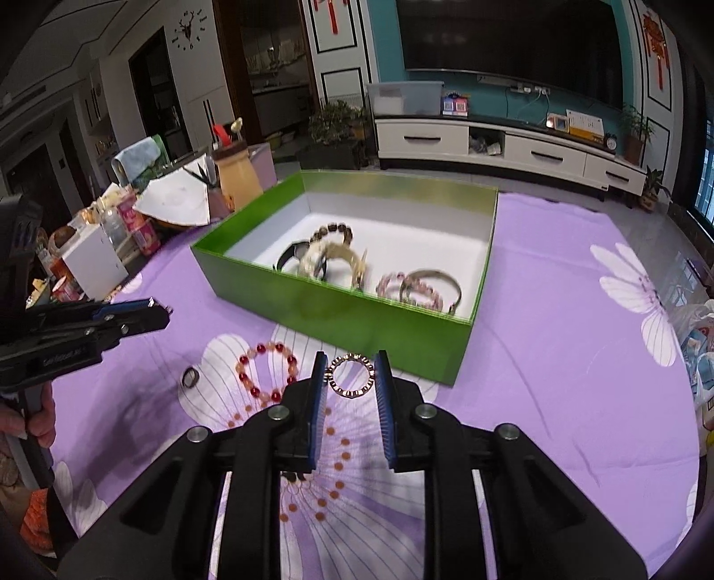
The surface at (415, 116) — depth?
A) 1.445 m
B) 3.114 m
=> A) 1.445 m
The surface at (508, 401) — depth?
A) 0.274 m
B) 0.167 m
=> B) 0.167 m
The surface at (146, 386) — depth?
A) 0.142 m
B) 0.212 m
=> B) 0.212 m
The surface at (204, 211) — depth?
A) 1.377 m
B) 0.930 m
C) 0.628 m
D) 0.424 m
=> D) 0.424 m
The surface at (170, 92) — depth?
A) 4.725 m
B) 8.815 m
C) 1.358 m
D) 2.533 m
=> D) 2.533 m
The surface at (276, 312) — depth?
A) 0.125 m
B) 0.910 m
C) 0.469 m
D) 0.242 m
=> D) 0.242 m
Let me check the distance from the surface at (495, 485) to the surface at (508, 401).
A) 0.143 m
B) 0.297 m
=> A) 0.143 m
